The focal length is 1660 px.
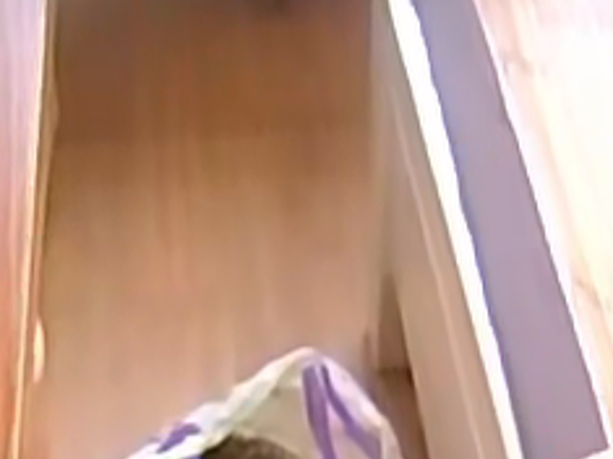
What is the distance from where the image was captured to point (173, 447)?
3.774ft

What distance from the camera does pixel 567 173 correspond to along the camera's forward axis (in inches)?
46.27

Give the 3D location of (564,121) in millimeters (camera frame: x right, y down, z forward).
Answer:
(180, -75, 1147)

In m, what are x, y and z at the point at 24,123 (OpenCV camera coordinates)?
(-0.084, -0.032, 0.508)

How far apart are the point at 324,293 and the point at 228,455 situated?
382 millimetres

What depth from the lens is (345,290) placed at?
1.554 metres

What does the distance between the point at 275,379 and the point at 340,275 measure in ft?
1.238

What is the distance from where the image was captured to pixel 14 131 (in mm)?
509

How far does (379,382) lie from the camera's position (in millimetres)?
1495

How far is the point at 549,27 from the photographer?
108.5cm

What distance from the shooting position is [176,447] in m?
1.154

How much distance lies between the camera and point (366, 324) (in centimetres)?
156.9

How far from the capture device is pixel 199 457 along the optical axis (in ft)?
3.772

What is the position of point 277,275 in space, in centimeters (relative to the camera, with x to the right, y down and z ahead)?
(-2.5, 4.1, 151.3)

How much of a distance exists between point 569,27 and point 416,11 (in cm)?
20.1
